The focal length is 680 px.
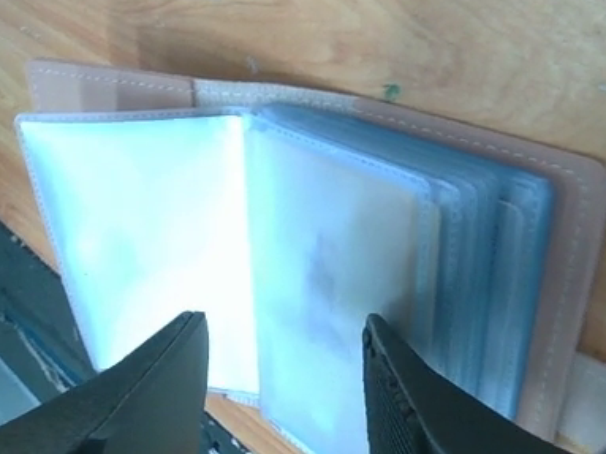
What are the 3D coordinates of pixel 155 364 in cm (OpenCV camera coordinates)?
(-2.4, 2.2, 10.9)

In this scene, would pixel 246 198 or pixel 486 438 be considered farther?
pixel 246 198

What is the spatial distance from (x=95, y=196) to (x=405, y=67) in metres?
0.09

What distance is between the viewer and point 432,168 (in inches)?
5.03

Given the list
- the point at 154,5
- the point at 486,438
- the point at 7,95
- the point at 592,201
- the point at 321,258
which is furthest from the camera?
the point at 7,95

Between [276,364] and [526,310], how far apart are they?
0.252ft

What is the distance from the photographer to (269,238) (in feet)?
0.55

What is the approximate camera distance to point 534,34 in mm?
121

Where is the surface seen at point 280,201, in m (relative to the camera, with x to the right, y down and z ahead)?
(-0.005, -0.006, 0.160)

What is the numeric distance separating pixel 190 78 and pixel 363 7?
5.4 cm

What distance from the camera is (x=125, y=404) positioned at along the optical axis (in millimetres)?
92

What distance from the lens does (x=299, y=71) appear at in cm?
16.4

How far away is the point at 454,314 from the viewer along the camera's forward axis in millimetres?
133

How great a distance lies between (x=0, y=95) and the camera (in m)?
0.29

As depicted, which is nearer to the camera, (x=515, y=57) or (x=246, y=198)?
(x=515, y=57)

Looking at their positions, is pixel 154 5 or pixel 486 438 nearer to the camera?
pixel 486 438

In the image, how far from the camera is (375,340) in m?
0.12

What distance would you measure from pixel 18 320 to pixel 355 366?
28.1 centimetres

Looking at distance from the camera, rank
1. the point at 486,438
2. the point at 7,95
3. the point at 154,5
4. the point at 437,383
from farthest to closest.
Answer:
the point at 7,95 > the point at 154,5 > the point at 437,383 > the point at 486,438

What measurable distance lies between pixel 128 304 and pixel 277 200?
0.215 ft

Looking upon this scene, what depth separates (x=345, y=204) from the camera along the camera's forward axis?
142mm

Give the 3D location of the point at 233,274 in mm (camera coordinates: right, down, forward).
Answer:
(-19, 13, 189)
